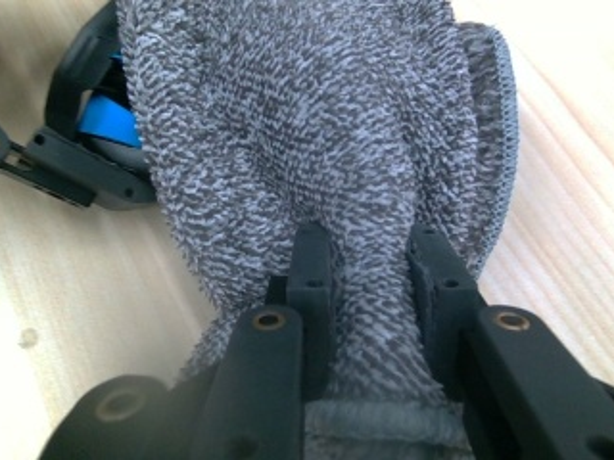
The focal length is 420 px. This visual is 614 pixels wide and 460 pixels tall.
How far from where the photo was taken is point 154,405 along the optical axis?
2.27 inches

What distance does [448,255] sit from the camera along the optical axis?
0.270 feet

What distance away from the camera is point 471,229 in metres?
0.104

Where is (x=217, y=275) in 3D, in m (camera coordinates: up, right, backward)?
(-0.010, -0.019, -0.091)

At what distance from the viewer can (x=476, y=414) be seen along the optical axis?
6.7 centimetres

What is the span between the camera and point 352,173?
0.302ft

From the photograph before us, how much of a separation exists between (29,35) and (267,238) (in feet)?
0.527

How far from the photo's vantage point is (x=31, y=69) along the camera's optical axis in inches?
6.81

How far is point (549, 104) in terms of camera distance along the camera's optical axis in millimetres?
168

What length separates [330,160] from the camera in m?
0.093

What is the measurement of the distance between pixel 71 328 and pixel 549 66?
21.2 centimetres

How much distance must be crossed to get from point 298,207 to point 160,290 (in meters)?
0.072

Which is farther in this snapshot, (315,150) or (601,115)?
(601,115)

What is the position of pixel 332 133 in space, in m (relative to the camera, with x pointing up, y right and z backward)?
(0.022, 0.006, -0.094)

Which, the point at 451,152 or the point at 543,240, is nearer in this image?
the point at 451,152

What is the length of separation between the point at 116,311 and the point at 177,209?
6.7 centimetres

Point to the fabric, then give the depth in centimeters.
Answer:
(373, 288), 8.4 centimeters

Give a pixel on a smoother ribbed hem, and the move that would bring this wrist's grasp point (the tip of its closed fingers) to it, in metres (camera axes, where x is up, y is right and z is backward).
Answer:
(499,115), offset (0.041, 0.040, -0.004)

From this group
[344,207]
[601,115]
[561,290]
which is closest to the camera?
[344,207]
